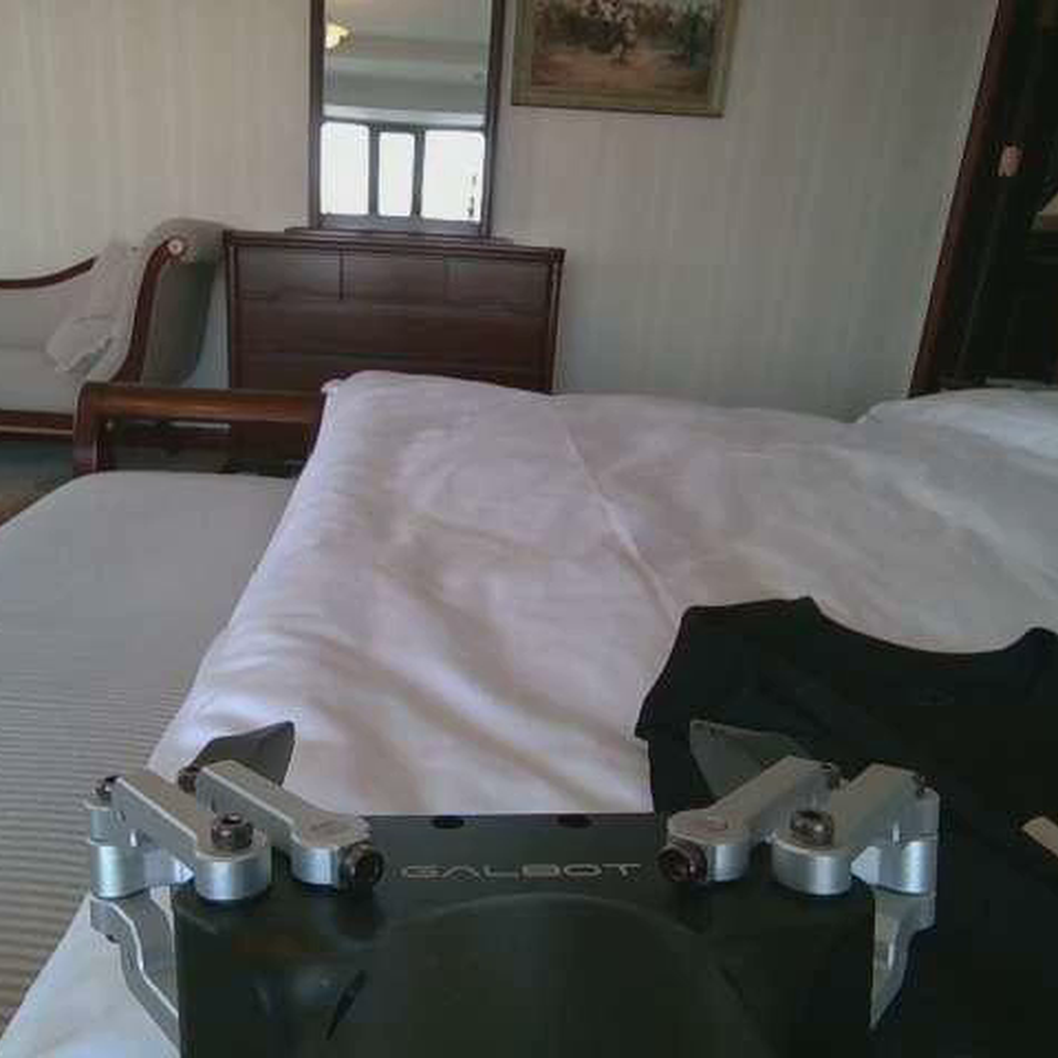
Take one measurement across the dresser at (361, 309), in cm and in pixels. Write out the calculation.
Real size ≈ 110.6 cm
Endpoints: (228, 309), (556, 309)
Size in pixels = 556 − 228 = 328 px
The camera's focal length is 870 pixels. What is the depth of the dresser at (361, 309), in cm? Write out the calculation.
Depth = focal length × real size / size in pixels = 870 × 110.6 / 328 = 293.4 cm
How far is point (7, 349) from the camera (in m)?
3.120
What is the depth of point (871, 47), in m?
3.141
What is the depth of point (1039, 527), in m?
0.861
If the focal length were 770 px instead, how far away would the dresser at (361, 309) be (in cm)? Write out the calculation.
Depth = focal length × real size / size in pixels = 770 × 110.6 / 328 = 259.6 cm
